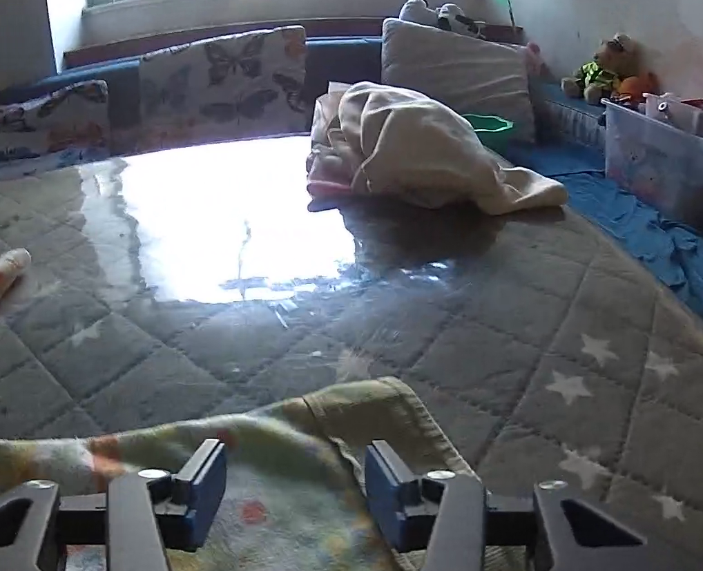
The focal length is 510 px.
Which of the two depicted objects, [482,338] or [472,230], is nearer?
[482,338]

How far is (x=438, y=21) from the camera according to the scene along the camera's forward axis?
1856mm

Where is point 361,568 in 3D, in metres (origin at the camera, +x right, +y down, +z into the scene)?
(0.005, 0.085, 0.139)

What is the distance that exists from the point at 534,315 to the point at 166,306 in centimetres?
20.1

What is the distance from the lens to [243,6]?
225.2 cm

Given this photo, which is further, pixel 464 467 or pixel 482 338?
pixel 482 338

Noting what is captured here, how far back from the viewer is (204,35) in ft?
6.478

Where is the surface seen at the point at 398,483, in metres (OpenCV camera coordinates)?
(0.010, 0.041, 0.101)

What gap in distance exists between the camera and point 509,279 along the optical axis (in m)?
0.299

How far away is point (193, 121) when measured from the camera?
166.1 cm

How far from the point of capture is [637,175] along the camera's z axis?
128.4cm

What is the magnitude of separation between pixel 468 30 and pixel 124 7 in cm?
162.4

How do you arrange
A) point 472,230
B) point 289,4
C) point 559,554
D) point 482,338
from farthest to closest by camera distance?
1. point 289,4
2. point 472,230
3. point 482,338
4. point 559,554

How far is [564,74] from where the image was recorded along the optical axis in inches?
75.57

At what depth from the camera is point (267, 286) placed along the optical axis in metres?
0.292

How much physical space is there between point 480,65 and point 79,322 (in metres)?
1.863

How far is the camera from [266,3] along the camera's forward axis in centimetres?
227.5

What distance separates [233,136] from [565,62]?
4.578ft

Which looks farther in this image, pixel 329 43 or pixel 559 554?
pixel 329 43

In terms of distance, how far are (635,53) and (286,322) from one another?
1827 millimetres

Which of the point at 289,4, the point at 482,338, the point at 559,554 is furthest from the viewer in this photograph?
the point at 289,4

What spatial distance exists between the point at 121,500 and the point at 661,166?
1.464 meters

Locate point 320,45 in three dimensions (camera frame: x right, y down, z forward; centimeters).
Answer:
(-9.4, -89.0, 176.1)
